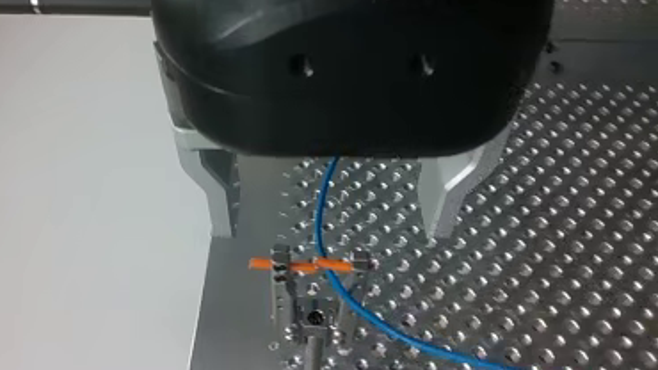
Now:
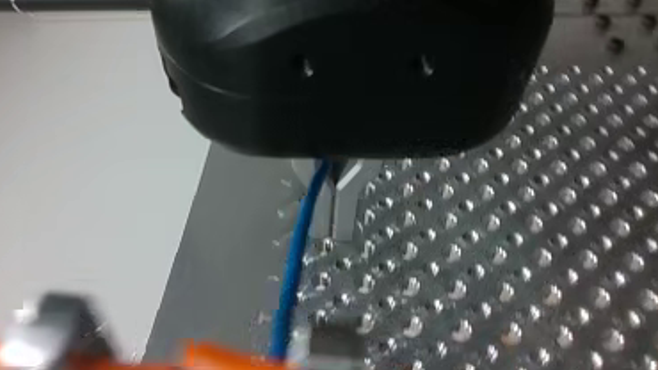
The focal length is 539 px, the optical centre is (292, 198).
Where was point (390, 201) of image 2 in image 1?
[386, 206]
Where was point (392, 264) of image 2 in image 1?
[389, 250]
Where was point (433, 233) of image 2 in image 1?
[416, 229]
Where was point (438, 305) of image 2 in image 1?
[421, 278]
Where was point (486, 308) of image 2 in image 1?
[452, 279]
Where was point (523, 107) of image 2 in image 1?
hidden
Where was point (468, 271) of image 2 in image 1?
[440, 255]
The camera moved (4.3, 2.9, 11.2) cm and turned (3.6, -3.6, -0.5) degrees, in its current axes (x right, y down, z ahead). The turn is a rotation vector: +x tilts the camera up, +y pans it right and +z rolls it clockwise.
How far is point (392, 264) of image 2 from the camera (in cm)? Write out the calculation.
In image 1: (389, 250)
Lens distortion: small
Without the rotation = (389, 250) rotated by (-3.6, 3.6, 0.5) degrees = (425, 286)
Shift in x = 425 - 392 = 33 px
Pixels from centre = 425 - 292 = 133 px
Depth = (focal length * move right - pixels from centre * move ahead) / shift = (539 * 4.3 - 133 * 11.2) / 33 = (2317.7 - 1489.6) / 33 = 828.1 / 33 = 25.1 cm
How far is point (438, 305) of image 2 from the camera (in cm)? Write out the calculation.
In image 1: (421, 278)
Lens distortion: small
Without the rotation = (421, 278) rotated by (-3.6, 3.6, 0.5) degrees = (458, 316)
Shift in x = 458 - 438 = 20 px
Pixels from centre = 458 - 292 = 166 px
Depth = (focal length * move right - pixels from centre * move ahead) / shift = (539 * 4.3 - 166 * 11.2) / 20 = (2317.7 - 1859.2) / 20 = 458.5 / 20 = 22.9 cm
